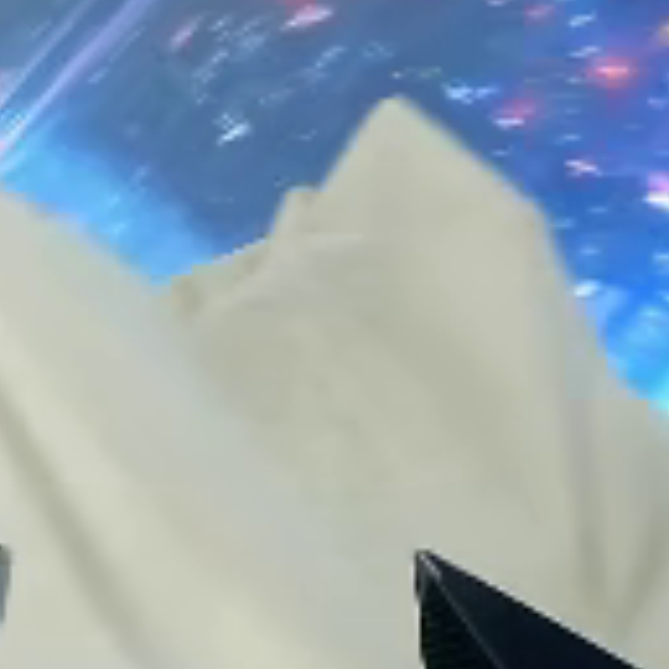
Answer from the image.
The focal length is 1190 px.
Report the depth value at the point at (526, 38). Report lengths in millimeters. around 643 millimeters
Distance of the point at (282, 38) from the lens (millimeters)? around 713 millimeters
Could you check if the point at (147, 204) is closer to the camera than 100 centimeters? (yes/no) yes
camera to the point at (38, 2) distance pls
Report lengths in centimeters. around 81.5 centimeters
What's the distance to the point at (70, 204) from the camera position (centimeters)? around 72.9 centimeters
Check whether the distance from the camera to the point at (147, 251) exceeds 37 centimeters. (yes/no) yes
